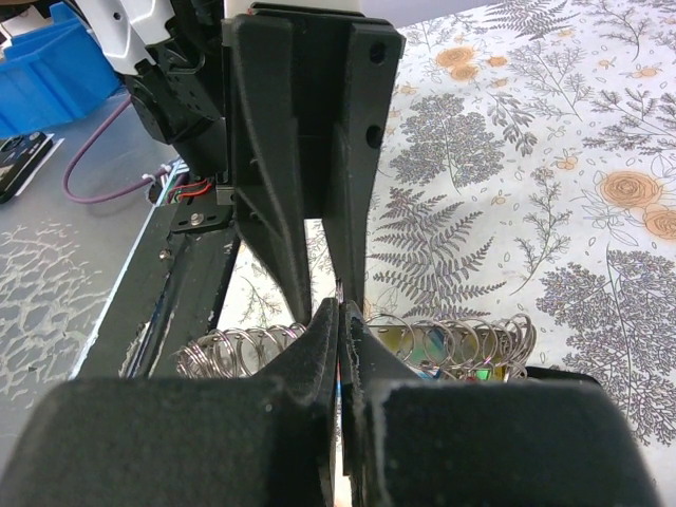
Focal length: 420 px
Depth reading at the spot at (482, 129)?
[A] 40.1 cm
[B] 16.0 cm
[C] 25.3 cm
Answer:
[A]
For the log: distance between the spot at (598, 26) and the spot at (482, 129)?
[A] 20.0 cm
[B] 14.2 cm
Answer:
[A]
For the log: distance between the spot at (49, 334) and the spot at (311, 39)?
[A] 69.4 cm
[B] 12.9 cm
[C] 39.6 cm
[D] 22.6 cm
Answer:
[C]
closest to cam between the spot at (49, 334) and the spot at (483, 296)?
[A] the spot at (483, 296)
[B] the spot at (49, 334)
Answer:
[A]
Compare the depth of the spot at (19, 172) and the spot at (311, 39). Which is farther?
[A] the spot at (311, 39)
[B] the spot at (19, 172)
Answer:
[B]
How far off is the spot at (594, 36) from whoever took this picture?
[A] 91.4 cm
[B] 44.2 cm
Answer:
[B]
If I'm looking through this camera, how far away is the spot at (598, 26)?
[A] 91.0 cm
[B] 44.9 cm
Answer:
[B]
